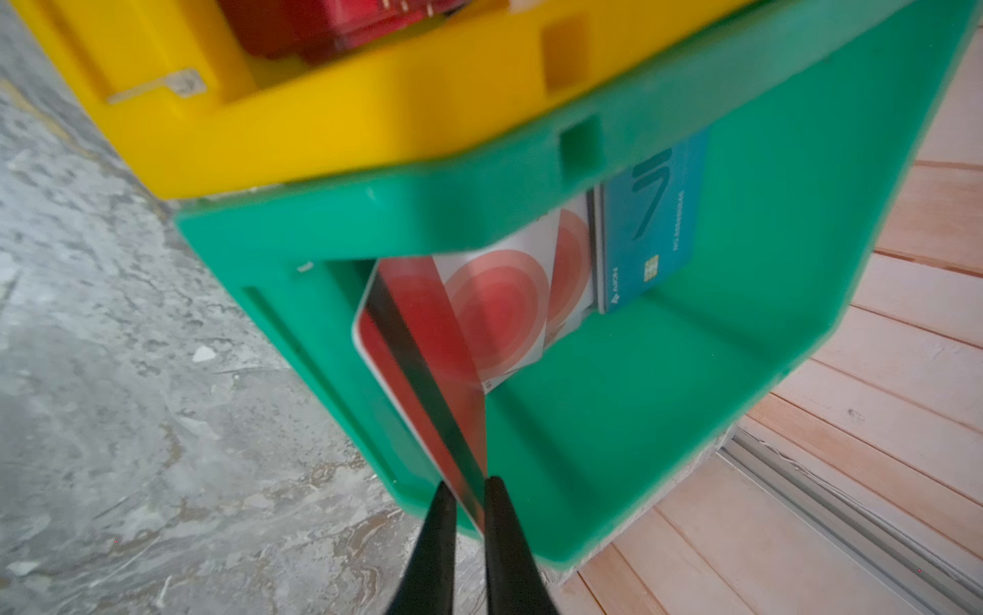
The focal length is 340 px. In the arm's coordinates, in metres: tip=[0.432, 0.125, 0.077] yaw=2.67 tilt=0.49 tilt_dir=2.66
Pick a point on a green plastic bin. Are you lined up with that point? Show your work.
Green plastic bin: pixel (619, 381)
Spot straight below the gripper: (465, 498)
Offset right in the image ≈ 0.078 m
Offset up in the image ≈ -0.001 m
Image right, in the arm's axes = (cos(yaw), sin(yaw)) = (cos(2.67), sin(2.67)) = (-0.891, 0.454)
Image up, in the arm's axes = (-sin(yaw), cos(yaw)) = (-0.454, -0.891)
Move = offset right × image right + offset up × image up = 0.078 × (-0.891, 0.454) + (-0.001) × (-0.454, -0.891) = (-0.069, 0.036) m
New position = tip + move = (0.432, 0.125) + (-0.069, 0.036) = (0.363, 0.161) m
Distance to move = √((-0.069)² + 0.036²) = 0.078 m
Lined up (within 0.02 m)? 0.078 ≥ 0.02, so no
